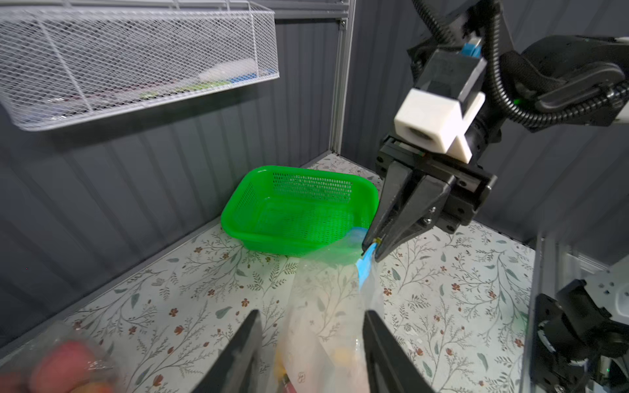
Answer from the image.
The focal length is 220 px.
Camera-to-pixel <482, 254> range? About 22.9in from the camera.
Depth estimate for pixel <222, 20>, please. I'd estimate 14.6in.
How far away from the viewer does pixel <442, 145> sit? 4.7in.
